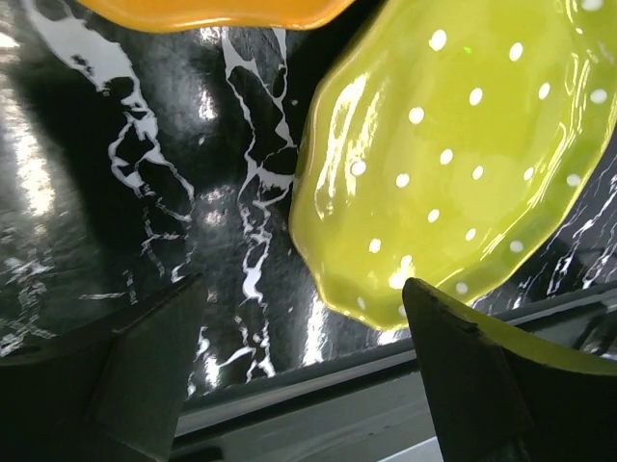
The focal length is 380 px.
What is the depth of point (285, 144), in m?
0.157
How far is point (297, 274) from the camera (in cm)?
19.7
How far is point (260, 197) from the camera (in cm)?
16.5
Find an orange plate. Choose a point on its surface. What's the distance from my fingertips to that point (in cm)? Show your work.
Where the fingertips would meet: pixel (305, 283), depth ≈ 14.9 cm
Orange plate: pixel (142, 14), depth ≈ 9.5 cm
Forward = object depth - fingertip depth = 9.5 - 14.9 = -5.4 cm
Right of the fingertips ≈ -4.1 cm
Down from the fingertips ≈ -7.6 cm
Straight-line distance = √(forward² + right² + down²) = √((-5.4)² + (-4.1)² + (-7.6)²) = 10.2 cm
